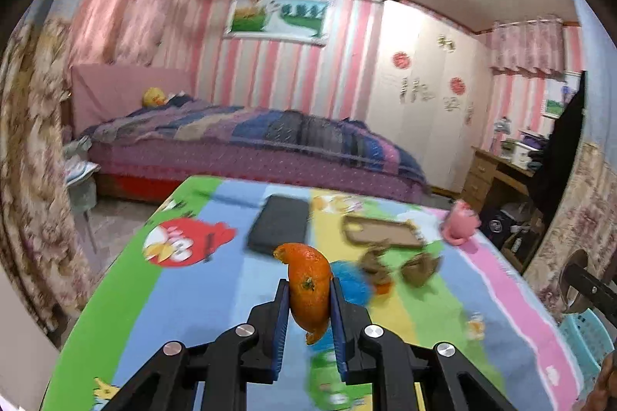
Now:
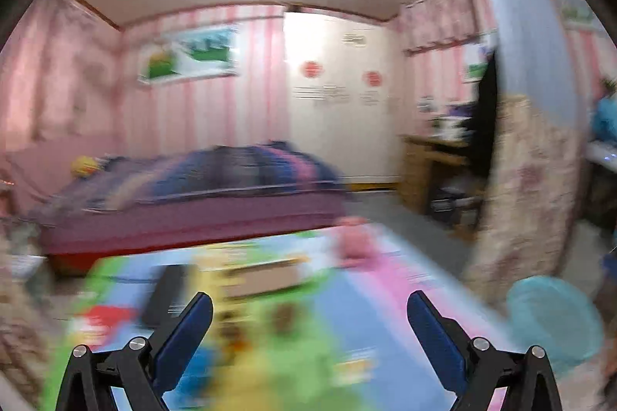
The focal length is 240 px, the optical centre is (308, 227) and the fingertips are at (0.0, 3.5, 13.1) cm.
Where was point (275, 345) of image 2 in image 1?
[410, 293]
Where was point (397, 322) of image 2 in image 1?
[499, 299]
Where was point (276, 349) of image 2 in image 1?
[412, 296]
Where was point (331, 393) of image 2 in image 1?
[467, 343]
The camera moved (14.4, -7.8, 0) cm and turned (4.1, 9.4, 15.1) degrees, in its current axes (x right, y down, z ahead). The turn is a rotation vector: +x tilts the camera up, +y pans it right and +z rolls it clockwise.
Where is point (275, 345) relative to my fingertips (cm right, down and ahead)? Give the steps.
In image 1: (410, 293)
Lens distortion: too large to triangulate
Estimated depth ≈ 28.0 cm
Right of the camera ≈ -4.3 cm
Down from the camera ≈ 15.3 cm
From the fingertips = (right, down, depth) − fingertips = (-4.3, 15.3, 28.0) − (0.0, 3.5, 13.1) = (-4.3, 11.8, 14.9) cm
Between the fingers? no
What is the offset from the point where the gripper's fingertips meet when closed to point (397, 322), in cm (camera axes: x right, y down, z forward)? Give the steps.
In image 1: (499, 299)
Lens distortion: too large to triangulate
Estimated depth ≈ 31.1 cm
Right of the camera ≈ 12.9 cm
Down from the camera ≈ 13.8 cm
From the fingertips = (right, down, depth) − fingertips = (12.9, 13.8, 31.1) − (0.0, 3.5, 13.1) = (12.9, 10.3, 18.0) cm
Between the fingers? no
